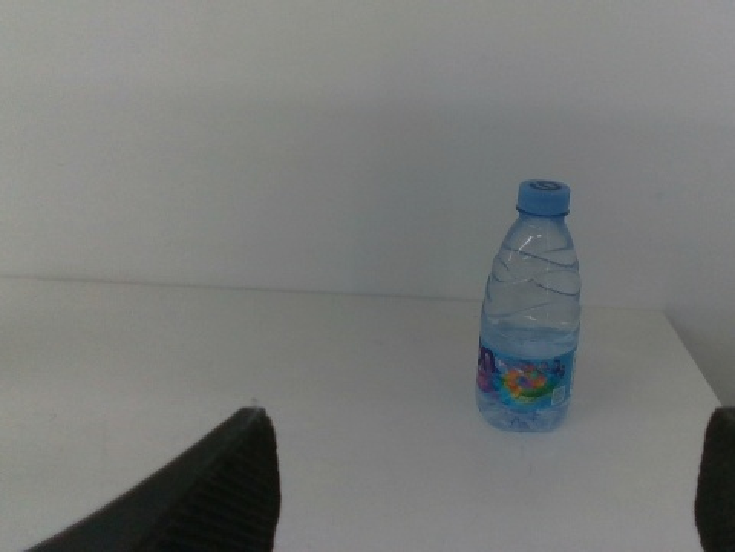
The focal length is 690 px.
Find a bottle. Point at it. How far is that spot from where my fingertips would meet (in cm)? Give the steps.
Where the fingertips would meet: pixel (491, 460), depth ≈ 11.9 cm
Bottle: pixel (530, 315), depth ≈ 43.7 cm
Forward = object depth − fingertip depth = 43.7 − 11.9 = 31.8 cm
Right of the fingertips ≈ 4.2 cm
Down from the fingertips ≈ -0.7 cm
Straight-line distance = √(forward² + right² + down²) = √(31.8² + 4.2² + (-0.7)²) = 32.1 cm
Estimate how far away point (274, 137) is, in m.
0.603
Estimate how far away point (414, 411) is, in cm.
49.9
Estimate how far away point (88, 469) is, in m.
0.413
